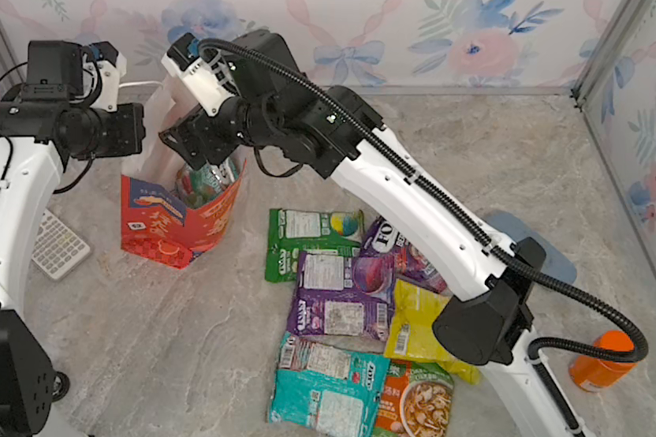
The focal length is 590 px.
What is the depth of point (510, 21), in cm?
114.6
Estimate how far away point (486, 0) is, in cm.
111.0
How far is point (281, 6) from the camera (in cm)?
111.4
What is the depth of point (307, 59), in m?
1.212
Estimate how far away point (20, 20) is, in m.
1.132
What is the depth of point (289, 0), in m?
1.106
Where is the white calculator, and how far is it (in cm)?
(58, 248), 98.0 cm
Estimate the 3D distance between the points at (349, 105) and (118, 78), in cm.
33.1
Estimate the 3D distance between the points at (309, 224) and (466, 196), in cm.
30.0
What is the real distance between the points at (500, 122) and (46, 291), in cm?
90.5
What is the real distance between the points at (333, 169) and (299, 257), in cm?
40.9
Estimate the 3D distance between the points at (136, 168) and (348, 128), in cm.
36.9
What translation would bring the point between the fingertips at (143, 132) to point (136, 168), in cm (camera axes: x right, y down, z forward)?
-0.4, 5.2, -2.2
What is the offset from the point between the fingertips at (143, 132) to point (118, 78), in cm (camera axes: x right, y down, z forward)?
-1.3, -6.6, -8.5
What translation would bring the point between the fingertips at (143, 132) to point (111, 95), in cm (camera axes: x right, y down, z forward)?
-1.8, -4.2, -10.1
